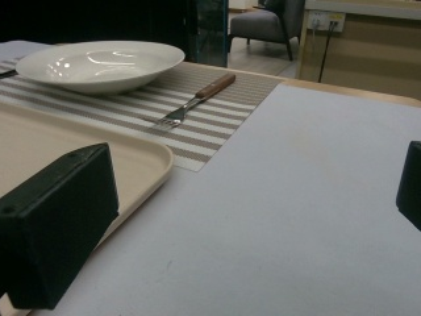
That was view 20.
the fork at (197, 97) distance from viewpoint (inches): 14.6
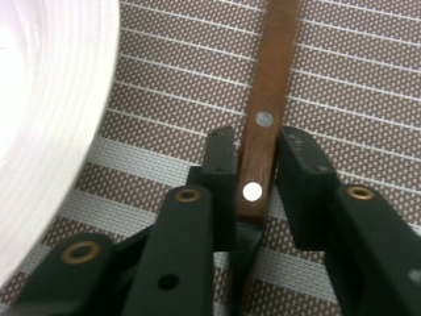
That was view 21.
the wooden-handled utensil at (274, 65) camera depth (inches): 4.2
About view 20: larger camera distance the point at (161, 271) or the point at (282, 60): point at (282, 60)
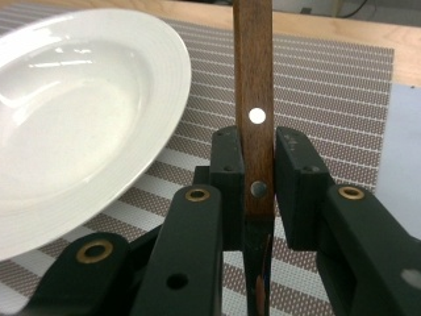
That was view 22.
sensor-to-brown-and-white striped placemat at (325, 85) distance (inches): 8.2
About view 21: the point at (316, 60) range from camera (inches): 4.7
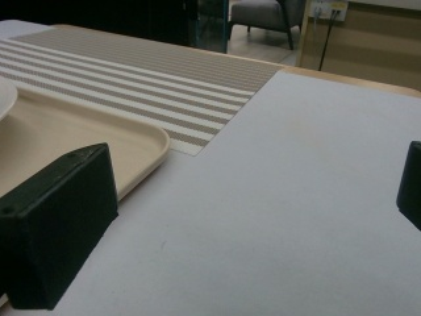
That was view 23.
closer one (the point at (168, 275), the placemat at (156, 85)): point at (168, 275)
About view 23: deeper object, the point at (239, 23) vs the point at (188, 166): point at (239, 23)
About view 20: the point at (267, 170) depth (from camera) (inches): 9.6
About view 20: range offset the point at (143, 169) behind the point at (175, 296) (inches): 3.6
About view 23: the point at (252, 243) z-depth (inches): 6.6
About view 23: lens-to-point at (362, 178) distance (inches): 8.5
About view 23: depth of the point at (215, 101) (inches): 12.9
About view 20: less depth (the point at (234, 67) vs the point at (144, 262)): point at (144, 262)
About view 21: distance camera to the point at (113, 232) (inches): 4.4
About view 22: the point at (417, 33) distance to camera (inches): 9.7
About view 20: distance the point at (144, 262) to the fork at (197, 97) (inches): 9.6
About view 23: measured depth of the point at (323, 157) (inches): 9.5
